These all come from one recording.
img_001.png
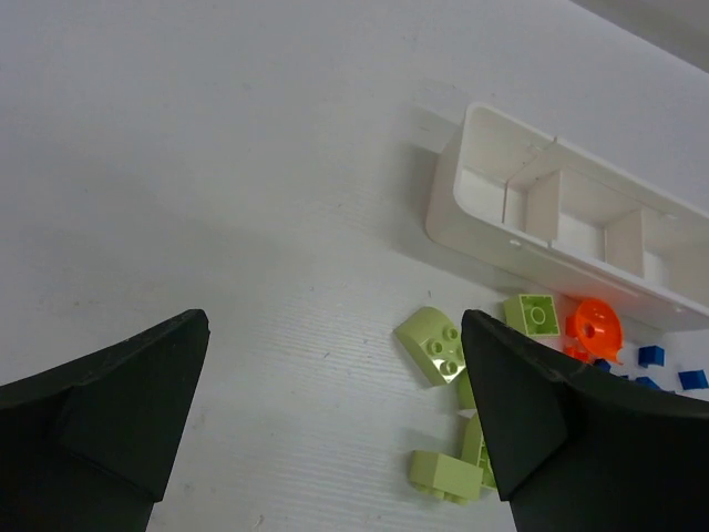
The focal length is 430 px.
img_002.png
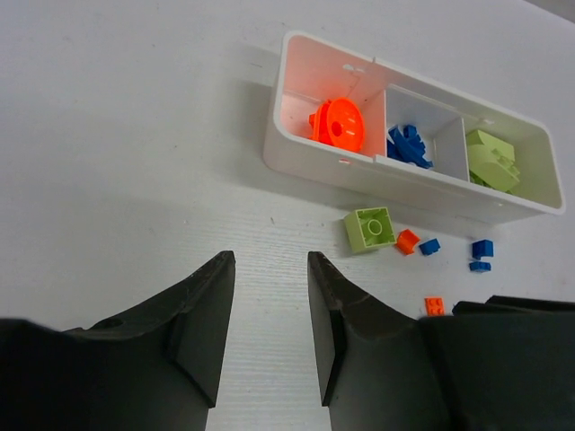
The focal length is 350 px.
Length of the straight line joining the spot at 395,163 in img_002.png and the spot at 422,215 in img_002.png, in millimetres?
99 millimetres
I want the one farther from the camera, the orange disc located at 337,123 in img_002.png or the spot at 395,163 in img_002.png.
the orange disc located at 337,123 in img_002.png
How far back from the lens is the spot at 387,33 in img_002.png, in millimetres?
399 millimetres
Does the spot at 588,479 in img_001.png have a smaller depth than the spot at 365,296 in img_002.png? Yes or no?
yes
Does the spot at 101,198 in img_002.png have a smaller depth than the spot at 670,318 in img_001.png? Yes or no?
yes
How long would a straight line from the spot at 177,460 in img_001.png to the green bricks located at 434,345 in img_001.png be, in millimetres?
169 millimetres
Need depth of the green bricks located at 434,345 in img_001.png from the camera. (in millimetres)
289 millimetres
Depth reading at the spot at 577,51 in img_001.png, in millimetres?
485 millimetres
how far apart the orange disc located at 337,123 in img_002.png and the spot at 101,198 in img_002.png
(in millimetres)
190 millimetres
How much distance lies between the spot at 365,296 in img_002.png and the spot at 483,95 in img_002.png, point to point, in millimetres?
433 millimetres
